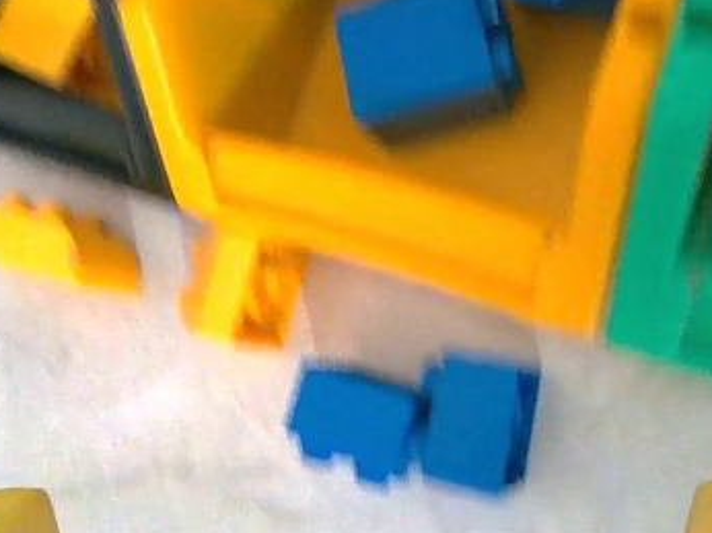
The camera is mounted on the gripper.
Where along the depth axis is the point at (x=243, y=478), counting from the camera?
24.5 centimetres
How far is the blue lego at (x=412, y=420) away from the point at (x=243, y=478)?
7.2 centimetres
Between the point at (x=461, y=305) and the point at (x=622, y=163), how far is it?
8.9 centimetres
What is the depth value of the blue lego at (x=412, y=420)?
19.8 centimetres
Distance of the point at (x=461, y=305) from the lens?
22.7 centimetres
More than 51 centimetres between the camera and the point at (x=9, y=221)? (yes/no)
no
